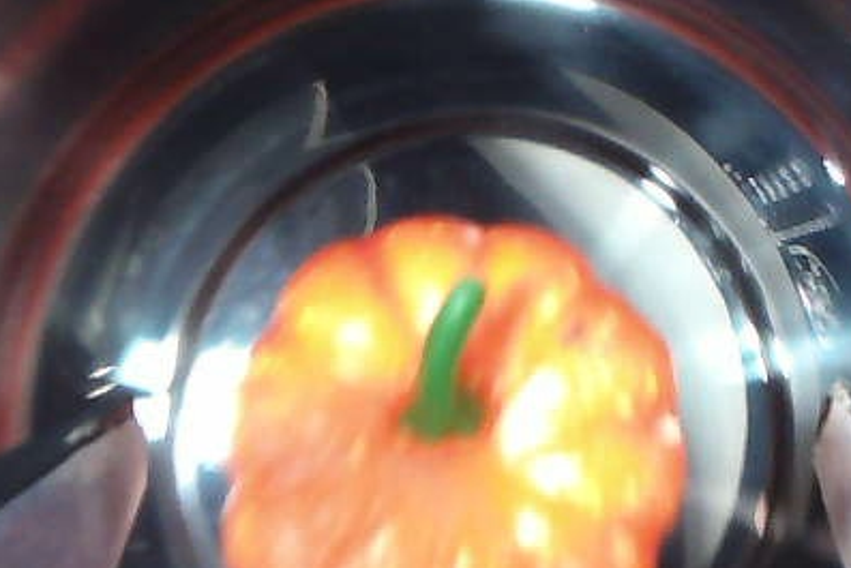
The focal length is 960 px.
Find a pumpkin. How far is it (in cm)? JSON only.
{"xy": [459, 457], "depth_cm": 14.8}
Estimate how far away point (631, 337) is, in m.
0.154
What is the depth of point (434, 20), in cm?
19.2
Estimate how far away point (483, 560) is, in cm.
14.5
